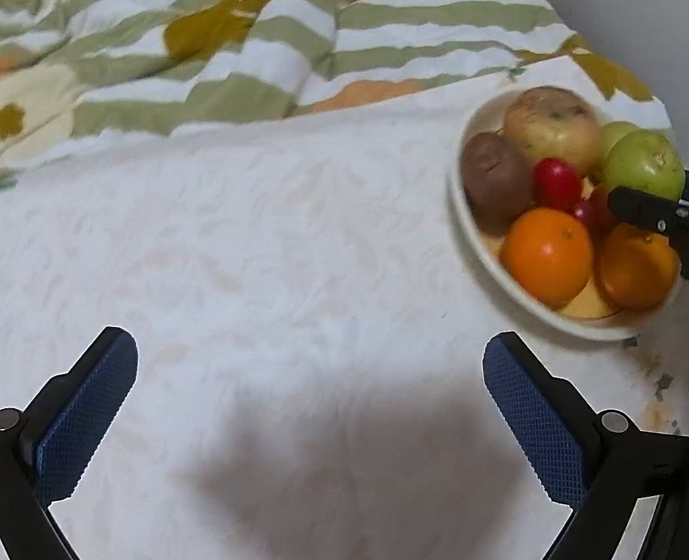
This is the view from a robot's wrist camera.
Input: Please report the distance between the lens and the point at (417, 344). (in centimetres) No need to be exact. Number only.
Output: 24
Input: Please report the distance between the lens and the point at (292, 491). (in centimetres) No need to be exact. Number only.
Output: 20
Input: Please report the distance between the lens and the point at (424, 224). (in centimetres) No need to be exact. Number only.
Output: 26
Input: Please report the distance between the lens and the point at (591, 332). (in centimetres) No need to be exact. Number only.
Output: 21
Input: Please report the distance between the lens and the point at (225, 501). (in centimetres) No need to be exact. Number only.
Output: 20
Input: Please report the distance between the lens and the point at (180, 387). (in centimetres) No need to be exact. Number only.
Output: 22
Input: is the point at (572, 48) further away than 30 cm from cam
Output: yes
